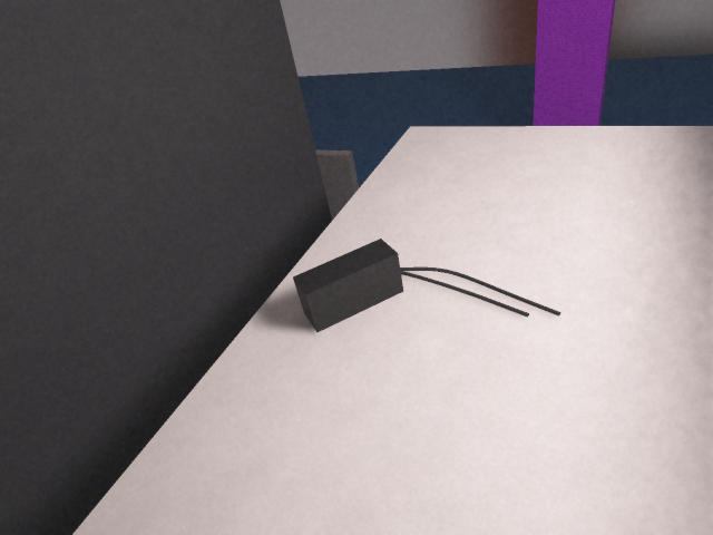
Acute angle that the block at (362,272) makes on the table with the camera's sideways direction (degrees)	27
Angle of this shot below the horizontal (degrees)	36
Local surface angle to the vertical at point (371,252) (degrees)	90
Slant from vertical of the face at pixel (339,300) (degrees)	0
